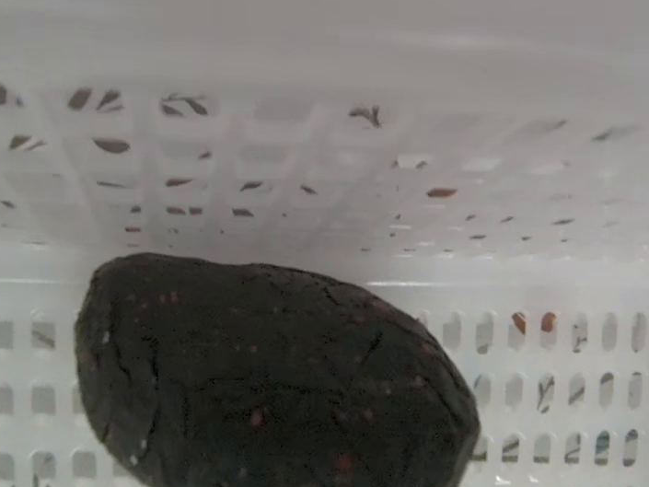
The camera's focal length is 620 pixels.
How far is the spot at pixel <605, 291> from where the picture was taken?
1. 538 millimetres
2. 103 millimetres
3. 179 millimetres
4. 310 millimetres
3
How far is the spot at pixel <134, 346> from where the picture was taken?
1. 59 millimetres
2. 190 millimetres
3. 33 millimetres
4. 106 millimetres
4
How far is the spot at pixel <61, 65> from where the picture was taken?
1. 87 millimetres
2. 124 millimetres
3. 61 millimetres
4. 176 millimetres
3
